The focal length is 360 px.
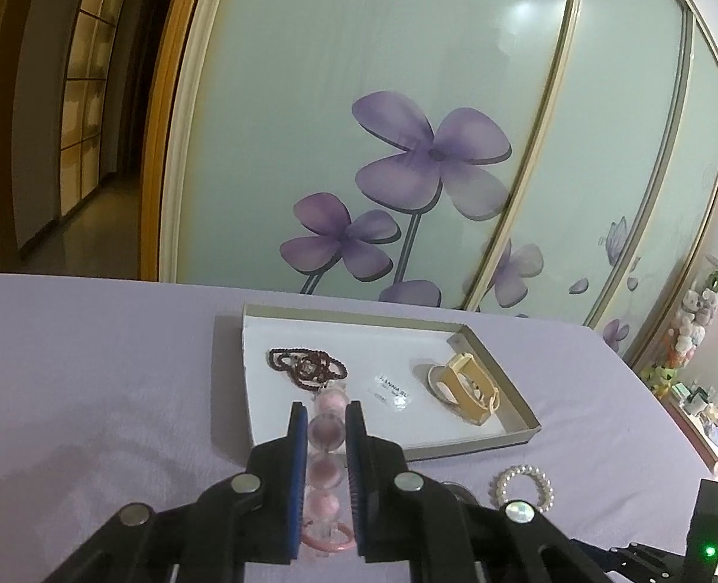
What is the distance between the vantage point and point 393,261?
2.936 feet

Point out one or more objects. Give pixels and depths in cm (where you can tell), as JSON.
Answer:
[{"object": "pink bead bracelet", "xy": [326, 473]}, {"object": "shallow box tray", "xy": [386, 322], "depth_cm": 44.1}]

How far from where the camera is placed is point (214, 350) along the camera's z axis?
13.19 inches

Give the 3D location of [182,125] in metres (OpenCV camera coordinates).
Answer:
(-0.318, -0.319, 0.570)

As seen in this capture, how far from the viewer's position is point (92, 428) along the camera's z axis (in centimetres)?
20.9

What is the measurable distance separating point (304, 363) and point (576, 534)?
13.05 inches

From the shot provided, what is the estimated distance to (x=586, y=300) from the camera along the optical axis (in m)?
1.32

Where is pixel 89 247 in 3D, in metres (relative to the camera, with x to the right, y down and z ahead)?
(-1.740, -0.336, 1.884)

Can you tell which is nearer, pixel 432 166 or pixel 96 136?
pixel 432 166

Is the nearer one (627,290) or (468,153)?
(468,153)

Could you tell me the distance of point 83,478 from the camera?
171 millimetres

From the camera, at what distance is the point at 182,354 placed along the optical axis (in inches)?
12.41

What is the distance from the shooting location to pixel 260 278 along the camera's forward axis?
2.655 feet

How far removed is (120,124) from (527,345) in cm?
365.8

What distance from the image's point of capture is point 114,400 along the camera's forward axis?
24.0 centimetres

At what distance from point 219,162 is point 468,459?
655 mm

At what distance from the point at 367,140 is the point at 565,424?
0.63m

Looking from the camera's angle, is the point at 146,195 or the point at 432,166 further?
the point at 432,166
